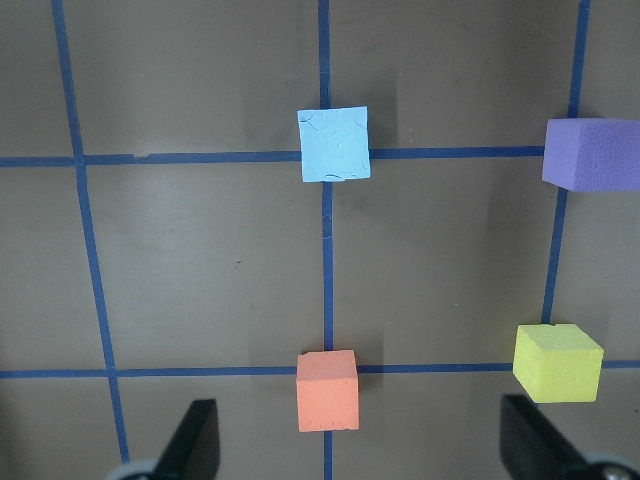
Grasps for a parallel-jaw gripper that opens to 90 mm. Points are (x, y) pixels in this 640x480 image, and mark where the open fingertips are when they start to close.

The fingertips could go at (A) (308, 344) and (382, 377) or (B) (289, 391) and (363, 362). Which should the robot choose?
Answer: B

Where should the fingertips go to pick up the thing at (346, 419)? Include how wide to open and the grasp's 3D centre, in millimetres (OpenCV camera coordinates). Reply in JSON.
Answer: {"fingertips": [[288, 389], [366, 386]], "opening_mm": 82, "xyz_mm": [6, 156, 492]}

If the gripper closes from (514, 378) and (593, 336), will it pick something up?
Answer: Yes

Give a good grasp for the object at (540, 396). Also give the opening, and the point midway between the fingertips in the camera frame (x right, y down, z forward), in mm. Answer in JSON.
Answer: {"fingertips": [[527, 391], [583, 326]], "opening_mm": 90, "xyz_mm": [242, 125, 483]}

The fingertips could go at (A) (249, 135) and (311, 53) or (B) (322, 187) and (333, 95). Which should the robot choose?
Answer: B

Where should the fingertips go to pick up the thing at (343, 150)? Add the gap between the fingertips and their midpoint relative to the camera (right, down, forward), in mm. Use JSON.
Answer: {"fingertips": [[290, 146], [376, 139]], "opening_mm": 78, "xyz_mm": [10, -88, 424]}

